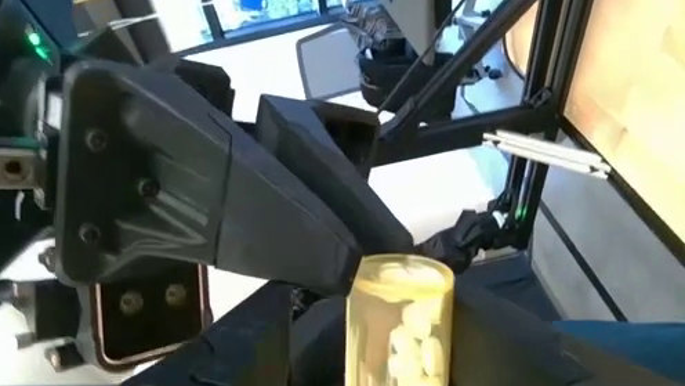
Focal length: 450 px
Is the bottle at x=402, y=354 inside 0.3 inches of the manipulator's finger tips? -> no
